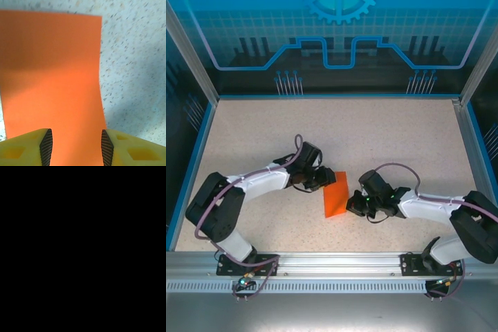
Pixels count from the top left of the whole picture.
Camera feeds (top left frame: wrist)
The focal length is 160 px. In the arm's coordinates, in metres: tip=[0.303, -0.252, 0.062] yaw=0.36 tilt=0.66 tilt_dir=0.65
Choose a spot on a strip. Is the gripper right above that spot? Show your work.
Strip: at (48, 78)
Going straight down, the gripper lands at: (40, 103)
Offset right in the picture ≈ 0.009 m
Offset up in the picture ≈ 0.020 m
Picture right, in the arm's axes = (cos(yaw), sin(yaw)) = (cos(0.36), sin(0.36)) = (0.936, 0.352)
Picture up, in the arm's axes = (-sin(yaw), cos(yaw)) = (-0.352, 0.936)
Move = offset right × picture right + offset up × picture up = 0.009 × (0.936, 0.352) + 0.020 × (-0.352, 0.936) = (0.001, 0.022) m
New position = tip + move = (0.303, -0.252) + (0.001, 0.022) = (0.304, -0.230) m
Distance to move = √(0.001² + 0.022²) = 0.022 m
Lined up (within 0.02 m)? 0.022 ≥ 0.02, so no
